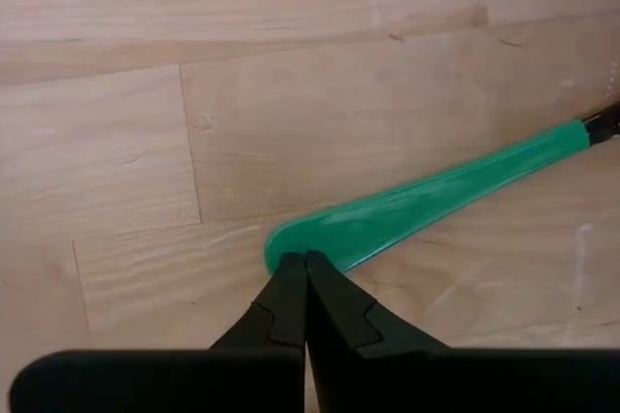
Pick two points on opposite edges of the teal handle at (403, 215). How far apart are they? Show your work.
Actual size ≈ 9.5 cm
Endpoints: (266, 265), (571, 155)
Size in the image = √((571 - 266)² + (265 - 155)²) = 324 px
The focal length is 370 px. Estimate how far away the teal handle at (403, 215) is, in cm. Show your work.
Distance from the camera = focal length · actual size / size in the image = 370 · 9.5 / 324 = 10.8 cm
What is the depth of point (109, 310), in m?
0.112
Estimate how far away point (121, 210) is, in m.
0.107
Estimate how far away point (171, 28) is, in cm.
10.2
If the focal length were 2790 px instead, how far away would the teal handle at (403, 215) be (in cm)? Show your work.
Distance from the camera = focal length · actual size / size in the image = 2790 · 9.5 / 324 = 81.8 cm
